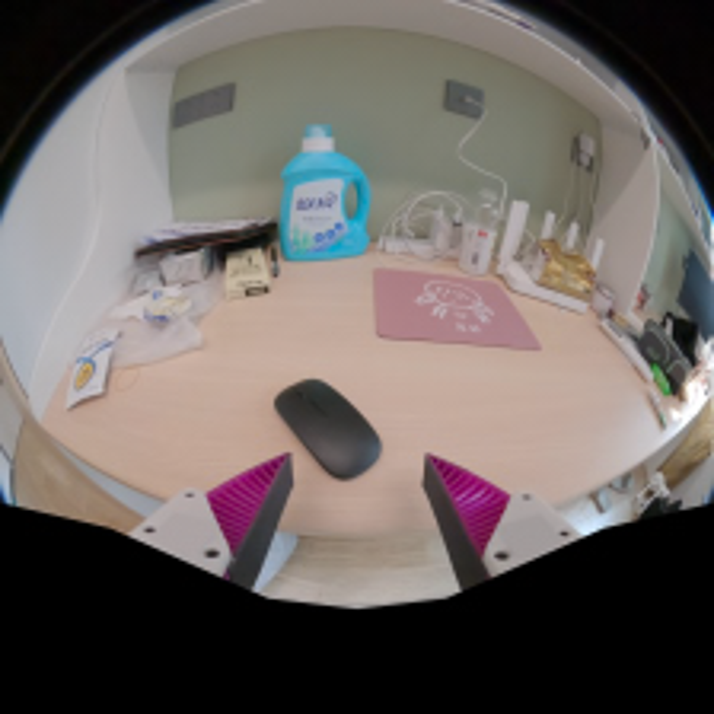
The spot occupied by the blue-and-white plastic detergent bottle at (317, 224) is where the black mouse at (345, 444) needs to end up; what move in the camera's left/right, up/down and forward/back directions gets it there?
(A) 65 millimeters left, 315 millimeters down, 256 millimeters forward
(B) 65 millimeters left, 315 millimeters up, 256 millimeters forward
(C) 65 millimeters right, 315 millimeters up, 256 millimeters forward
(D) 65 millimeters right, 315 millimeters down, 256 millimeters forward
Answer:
(B) 65 millimeters left, 315 millimeters up, 256 millimeters forward
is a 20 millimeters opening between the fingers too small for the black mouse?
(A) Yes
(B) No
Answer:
(A) Yes
